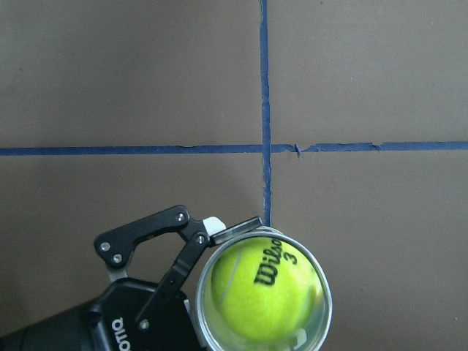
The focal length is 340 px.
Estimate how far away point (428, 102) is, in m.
0.402
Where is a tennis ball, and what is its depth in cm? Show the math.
Location: (264, 311)
Edge pixels: (225, 251), (300, 326)
Size in the image = sqrt((300 - 225)^2 + (326 - 251)^2) = 106 px
Physical size ≈ 6.1 cm
Distance = focal length * physical size / size in the image = 340 * 6.1 / 106 = 19.6 cm
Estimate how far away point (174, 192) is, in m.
0.410
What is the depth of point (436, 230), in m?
0.384
